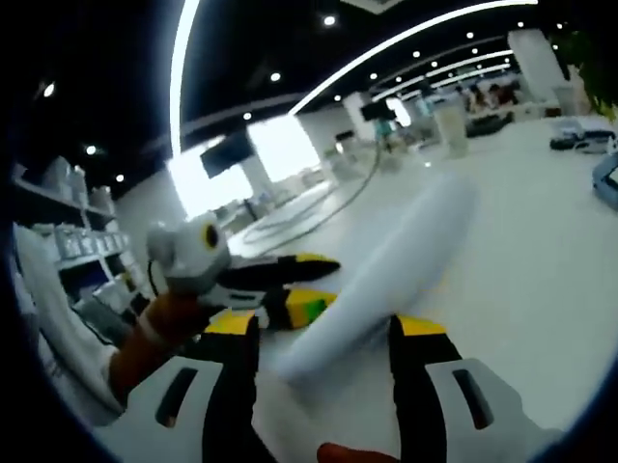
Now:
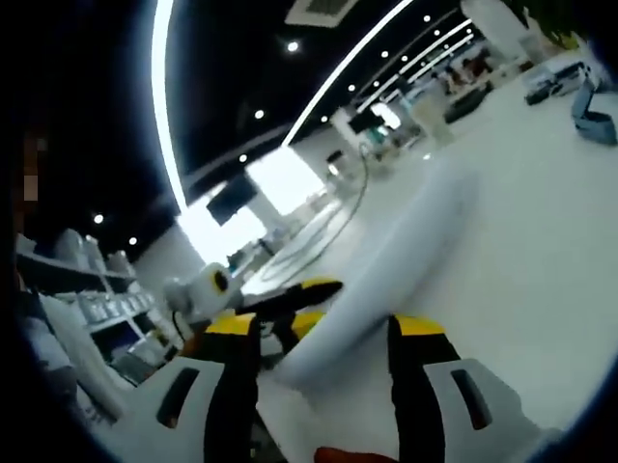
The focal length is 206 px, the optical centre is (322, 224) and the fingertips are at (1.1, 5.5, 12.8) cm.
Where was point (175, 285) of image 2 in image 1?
[160, 232]
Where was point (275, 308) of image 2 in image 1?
[264, 276]
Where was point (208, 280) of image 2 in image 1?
[198, 233]
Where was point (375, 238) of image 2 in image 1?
[375, 228]
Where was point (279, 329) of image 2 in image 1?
[269, 303]
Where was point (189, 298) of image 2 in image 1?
[173, 249]
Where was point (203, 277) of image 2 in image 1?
[193, 228]
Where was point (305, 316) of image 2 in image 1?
[298, 295]
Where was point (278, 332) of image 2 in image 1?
[267, 305]
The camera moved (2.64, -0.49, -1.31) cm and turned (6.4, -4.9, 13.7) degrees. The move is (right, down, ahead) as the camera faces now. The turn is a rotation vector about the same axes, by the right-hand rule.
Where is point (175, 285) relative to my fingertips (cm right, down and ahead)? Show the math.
In image 1: (160, 232)
Lens distortion: too large to triangulate
Depth by eye ≈ 17.4 cm
Right of the camera ≈ -16.0 cm
Down from the camera ≈ 6.7 cm
From the fingertips = (right, down, depth) - fingertips = (-16.0, 6.7, 17.4) - (1.1, 5.5, 12.8) = (-17.1, 1.2, 4.6) cm
Between the fingers? no
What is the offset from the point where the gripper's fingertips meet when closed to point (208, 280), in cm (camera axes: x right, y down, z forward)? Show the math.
In image 1: (198, 233)
Lens distortion: too large to triangulate
Depth by eye ≈ 19.1 cm
Right of the camera ≈ -12.3 cm
Down from the camera ≈ 6.0 cm
From the fingertips = (right, down, depth) - fingertips = (-12.3, 6.0, 19.1) - (1.1, 5.5, 12.8) = (-13.4, 0.5, 6.3) cm
Between the fingers? no
